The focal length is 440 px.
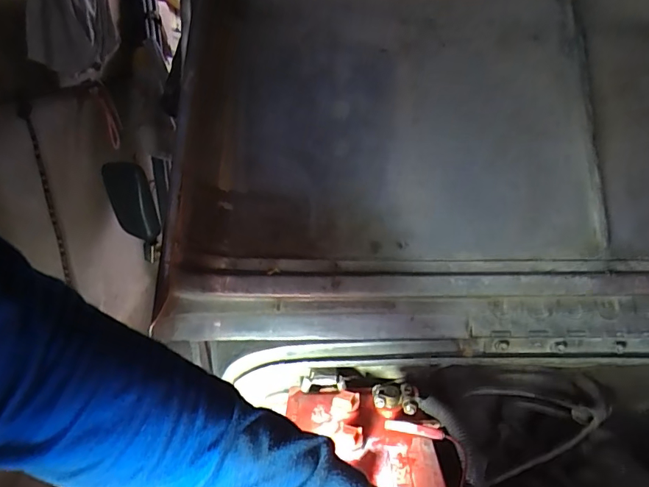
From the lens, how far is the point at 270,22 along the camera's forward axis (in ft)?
2.80

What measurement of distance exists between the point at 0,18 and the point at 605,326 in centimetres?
154.3

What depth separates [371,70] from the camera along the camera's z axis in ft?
2.30

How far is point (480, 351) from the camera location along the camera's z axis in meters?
0.60

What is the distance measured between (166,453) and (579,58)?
72.5 centimetres

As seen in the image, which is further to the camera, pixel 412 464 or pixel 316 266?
pixel 316 266

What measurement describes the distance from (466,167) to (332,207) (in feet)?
0.69

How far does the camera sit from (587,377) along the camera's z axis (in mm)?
702

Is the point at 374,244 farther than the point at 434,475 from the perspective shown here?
Yes

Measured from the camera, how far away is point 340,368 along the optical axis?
0.60 m

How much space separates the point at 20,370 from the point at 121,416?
61 mm

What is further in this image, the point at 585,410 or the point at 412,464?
the point at 585,410

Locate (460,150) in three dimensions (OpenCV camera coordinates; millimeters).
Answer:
(206, -141, 669)

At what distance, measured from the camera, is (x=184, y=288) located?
51.9 centimetres

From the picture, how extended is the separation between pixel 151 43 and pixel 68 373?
205.3 centimetres

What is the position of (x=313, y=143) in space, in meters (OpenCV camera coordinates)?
(-0.016, -0.147, 0.646)

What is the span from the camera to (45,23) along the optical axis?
4.023ft

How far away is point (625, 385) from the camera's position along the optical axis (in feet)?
2.27

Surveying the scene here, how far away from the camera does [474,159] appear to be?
2.187 ft

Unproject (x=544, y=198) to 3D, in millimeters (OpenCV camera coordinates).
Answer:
(317, -64, 638)

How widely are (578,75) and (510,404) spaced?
0.51 m
